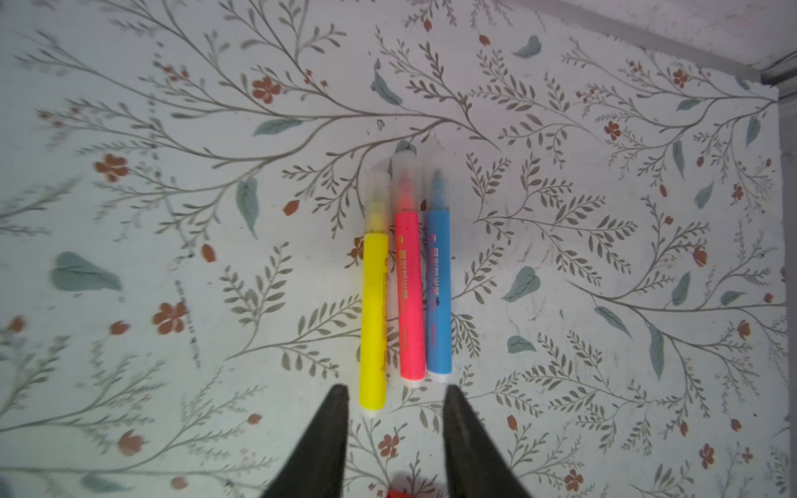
1. How far apart sideways are the gripper tips and the yellow plastic pen at (372,318), and in what direction? In cm, please. Round it. Just the number. Use signs: + is left.
1
2. The pink plastic pen at (410,298) - right of the hand or not?
Yes
3. Check whether the blue plastic pen at (438,292) lies right of the TCP.
Yes
4. Teleop check — nudging the hand 3.2 centimetres forward, would it still be short of the pink plastic pen at (410,298)?
Yes
